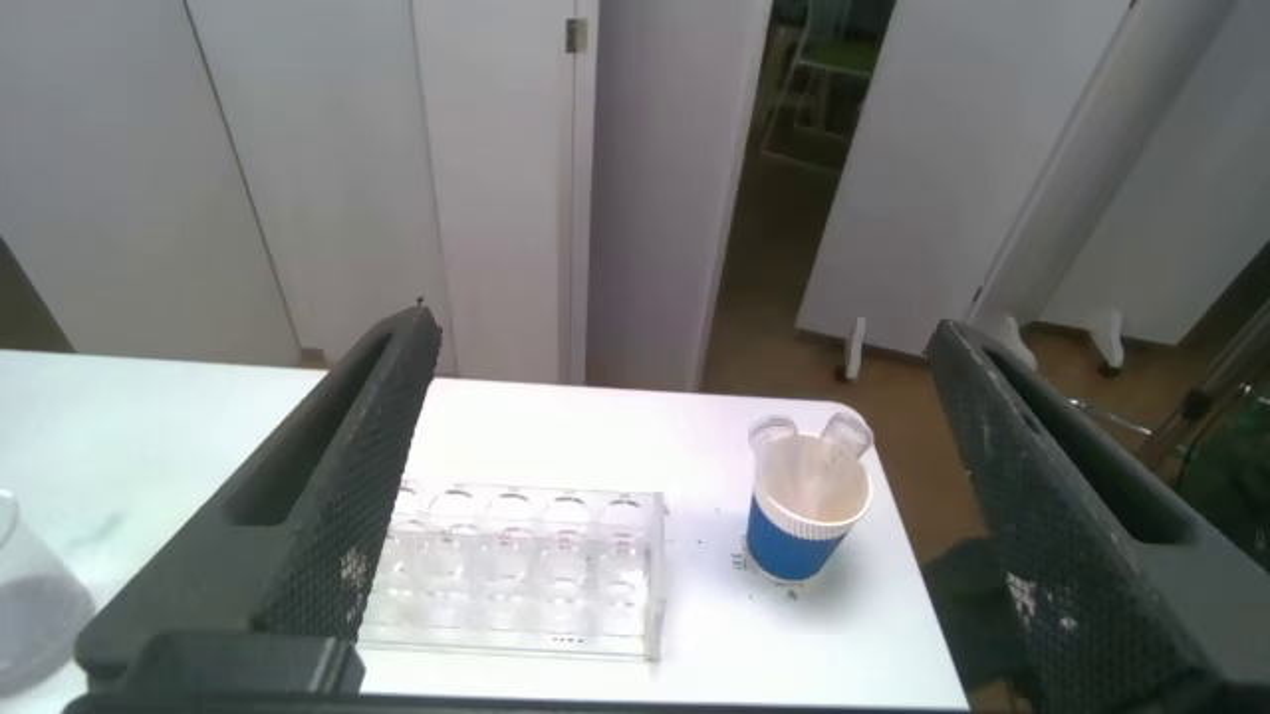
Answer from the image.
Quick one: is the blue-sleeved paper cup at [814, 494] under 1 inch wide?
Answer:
No
